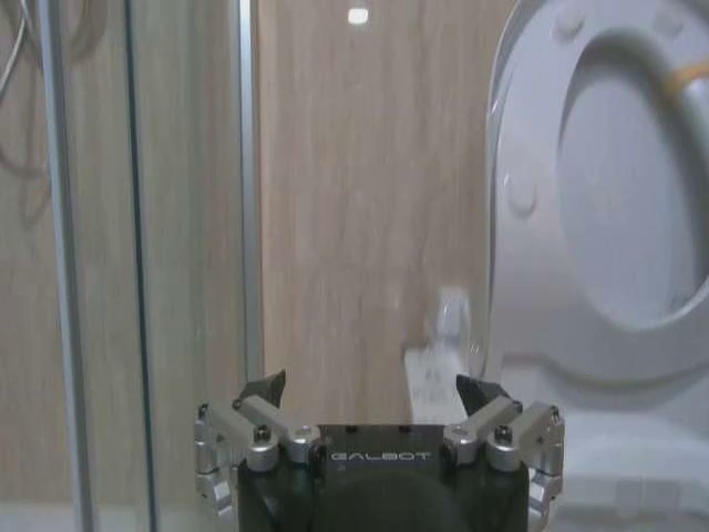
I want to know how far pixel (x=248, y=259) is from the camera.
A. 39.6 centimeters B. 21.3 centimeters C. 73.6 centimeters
C. 73.6 centimeters
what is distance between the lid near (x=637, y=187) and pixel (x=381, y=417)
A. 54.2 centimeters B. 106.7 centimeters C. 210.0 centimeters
A. 54.2 centimeters
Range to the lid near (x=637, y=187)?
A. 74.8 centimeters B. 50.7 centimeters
B. 50.7 centimeters
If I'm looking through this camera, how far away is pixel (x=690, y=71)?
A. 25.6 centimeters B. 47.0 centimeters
B. 47.0 centimeters
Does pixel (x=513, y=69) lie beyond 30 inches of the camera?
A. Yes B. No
B. No
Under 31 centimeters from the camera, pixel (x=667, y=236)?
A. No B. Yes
A. No
